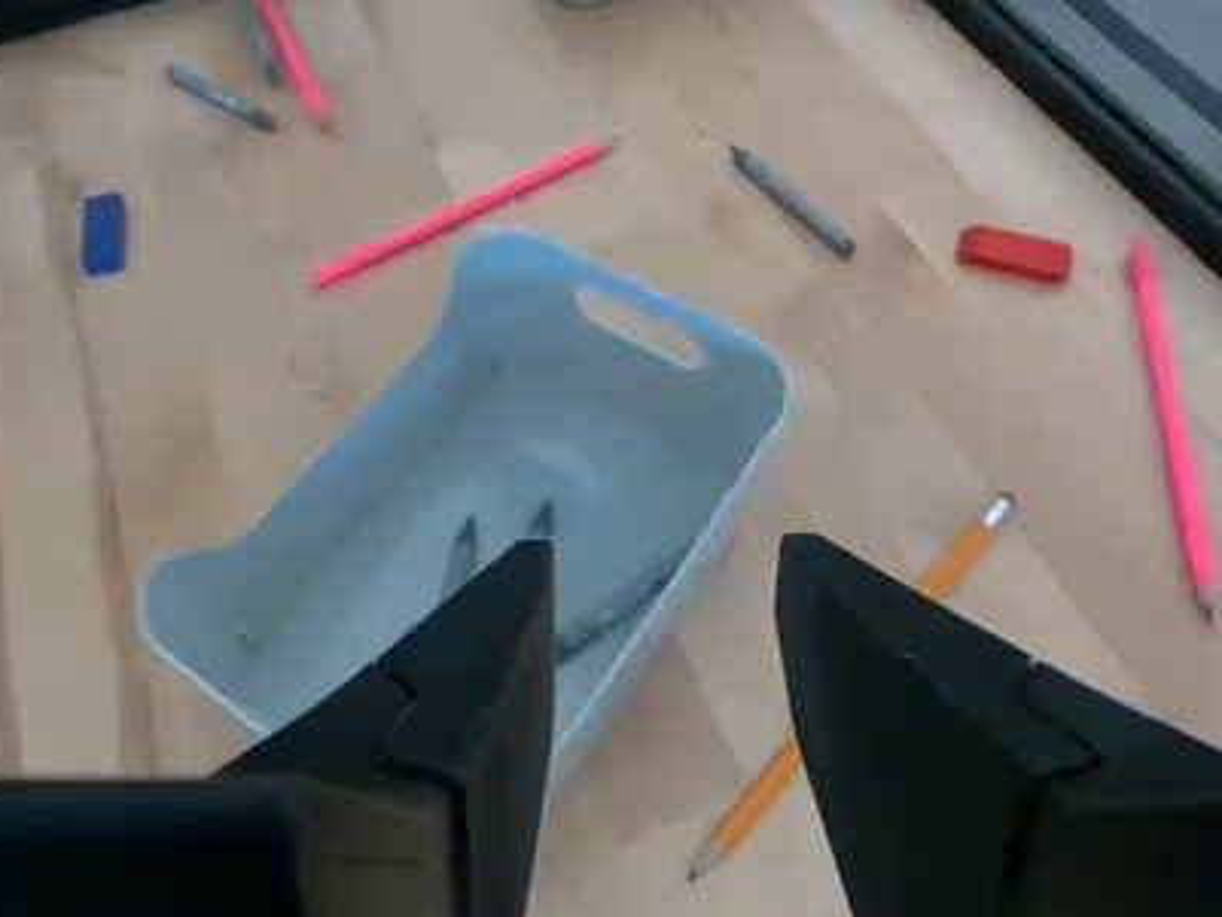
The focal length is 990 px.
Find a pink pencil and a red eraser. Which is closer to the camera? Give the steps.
Pink pencil: at (1177, 446), depth ≈ 39.0 cm
Red eraser: at (1007, 251), depth ≈ 45.0 cm
Depths: 39.0 < 45.0
Answer: pink pencil
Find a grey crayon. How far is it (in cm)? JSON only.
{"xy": [751, 162], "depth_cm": 49.5}
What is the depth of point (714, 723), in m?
0.346
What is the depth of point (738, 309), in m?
0.448
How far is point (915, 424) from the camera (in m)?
0.409
